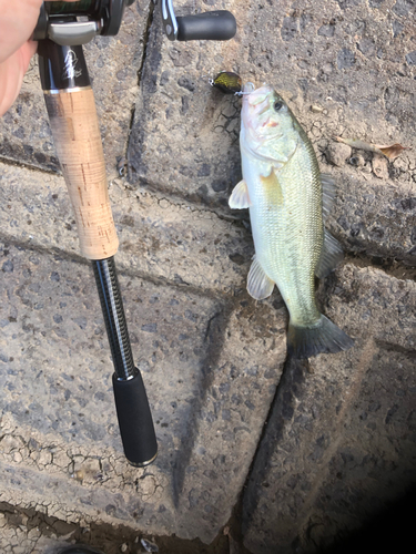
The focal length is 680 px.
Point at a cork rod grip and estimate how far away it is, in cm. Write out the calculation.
Location: (84, 170)
Edges: (67, 92), (102, 258)
Apparent size = sqrt((102 - 67)^2 + (258 - 92)^2) = 170 px
Real size: about 11.2 cm
Depth = focal length * real size / apparent size = 680 * 11.2 / 170 = 44.8 cm
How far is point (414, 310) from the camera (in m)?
0.55
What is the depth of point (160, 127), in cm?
53.7
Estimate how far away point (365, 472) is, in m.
0.64
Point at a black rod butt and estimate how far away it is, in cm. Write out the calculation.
Location: (134, 420)
Edges: (127, 379), (144, 465)
Apparent size = sqrt((144 - 127)^2 + (465 - 379)^2) = 88 px
Real size: about 6.5 cm
Depth = focal length * real size / apparent size = 680 * 6.5 / 88 = 50.2 cm
